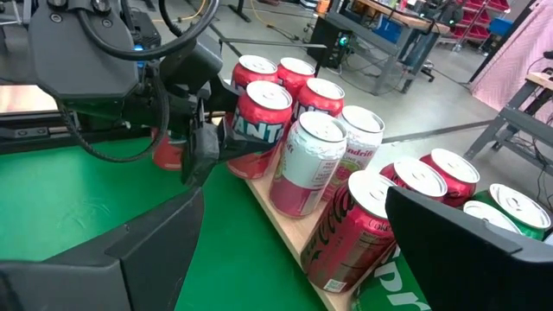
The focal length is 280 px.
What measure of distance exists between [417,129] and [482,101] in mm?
2060

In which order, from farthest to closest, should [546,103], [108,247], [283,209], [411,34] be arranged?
[411,34] > [546,103] > [283,209] > [108,247]

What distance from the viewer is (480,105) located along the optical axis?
3.790 meters

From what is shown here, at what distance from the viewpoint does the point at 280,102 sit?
32.4cm

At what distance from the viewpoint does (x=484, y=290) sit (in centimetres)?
6.6

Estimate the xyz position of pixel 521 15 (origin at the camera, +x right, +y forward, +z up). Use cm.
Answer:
(323.1, 365.1, 179.9)

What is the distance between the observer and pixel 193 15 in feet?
11.189

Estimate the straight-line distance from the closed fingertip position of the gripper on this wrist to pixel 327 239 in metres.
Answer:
0.160

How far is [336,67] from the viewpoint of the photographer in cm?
343.9

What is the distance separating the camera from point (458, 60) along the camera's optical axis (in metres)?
5.146

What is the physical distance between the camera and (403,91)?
3.368 m

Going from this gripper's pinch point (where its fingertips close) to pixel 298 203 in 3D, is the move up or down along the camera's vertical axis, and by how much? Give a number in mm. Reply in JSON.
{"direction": "down", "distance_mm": 40}

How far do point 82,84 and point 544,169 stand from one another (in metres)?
3.185

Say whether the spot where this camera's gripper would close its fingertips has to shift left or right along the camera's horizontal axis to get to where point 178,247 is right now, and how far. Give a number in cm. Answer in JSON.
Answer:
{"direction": "left", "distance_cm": 3.9}

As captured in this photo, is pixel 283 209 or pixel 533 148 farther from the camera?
pixel 533 148

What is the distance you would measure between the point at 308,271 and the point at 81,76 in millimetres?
255

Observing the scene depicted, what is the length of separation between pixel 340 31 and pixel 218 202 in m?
3.168

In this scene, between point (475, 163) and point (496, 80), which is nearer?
point (475, 163)

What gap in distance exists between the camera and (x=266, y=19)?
408.4cm

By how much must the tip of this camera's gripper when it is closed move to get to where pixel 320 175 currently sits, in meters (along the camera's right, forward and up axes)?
(0.038, 0.195, -0.006)

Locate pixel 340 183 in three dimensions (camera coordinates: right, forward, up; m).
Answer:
(0.085, 0.366, -0.039)

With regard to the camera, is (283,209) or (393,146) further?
(393,146)

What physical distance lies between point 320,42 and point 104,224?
3.418 meters

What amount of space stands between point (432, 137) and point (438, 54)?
130.98 inches

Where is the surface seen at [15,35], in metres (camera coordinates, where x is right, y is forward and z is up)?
(-2.001, 2.159, 0.909)

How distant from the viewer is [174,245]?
81mm

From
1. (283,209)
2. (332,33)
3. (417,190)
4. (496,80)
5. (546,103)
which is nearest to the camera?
(417,190)
